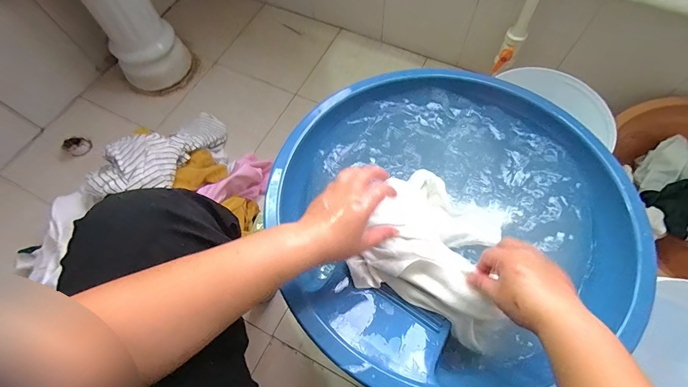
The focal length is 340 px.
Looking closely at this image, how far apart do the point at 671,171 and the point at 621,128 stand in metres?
0.138

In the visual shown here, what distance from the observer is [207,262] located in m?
0.305

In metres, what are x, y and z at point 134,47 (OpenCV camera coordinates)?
(-0.554, -0.388, 0.896)

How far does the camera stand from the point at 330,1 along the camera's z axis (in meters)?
1.080

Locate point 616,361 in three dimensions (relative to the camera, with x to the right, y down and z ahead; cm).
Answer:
(20.5, 12.6, 25.4)

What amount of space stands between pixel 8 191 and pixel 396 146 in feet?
3.768

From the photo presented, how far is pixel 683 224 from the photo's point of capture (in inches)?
28.39

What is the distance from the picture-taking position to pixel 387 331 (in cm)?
39.7

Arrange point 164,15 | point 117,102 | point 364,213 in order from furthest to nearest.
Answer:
1. point 164,15
2. point 117,102
3. point 364,213

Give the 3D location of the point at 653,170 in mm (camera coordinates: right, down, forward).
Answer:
(720, -54, 788)

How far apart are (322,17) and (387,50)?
250 millimetres

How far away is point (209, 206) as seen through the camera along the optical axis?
16.40 inches

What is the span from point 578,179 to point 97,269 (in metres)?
0.620

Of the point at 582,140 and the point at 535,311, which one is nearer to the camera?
the point at 535,311

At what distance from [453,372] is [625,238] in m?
0.284

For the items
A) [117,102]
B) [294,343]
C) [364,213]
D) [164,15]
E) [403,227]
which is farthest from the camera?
[164,15]

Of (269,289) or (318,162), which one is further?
(318,162)

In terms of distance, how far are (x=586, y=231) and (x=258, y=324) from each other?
63.4 cm

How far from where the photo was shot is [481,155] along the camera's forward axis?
536 millimetres

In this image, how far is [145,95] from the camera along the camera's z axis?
0.999 meters

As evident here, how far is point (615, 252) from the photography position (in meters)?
0.441

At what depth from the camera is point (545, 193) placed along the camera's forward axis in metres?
0.506

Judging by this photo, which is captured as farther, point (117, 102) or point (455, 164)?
point (117, 102)
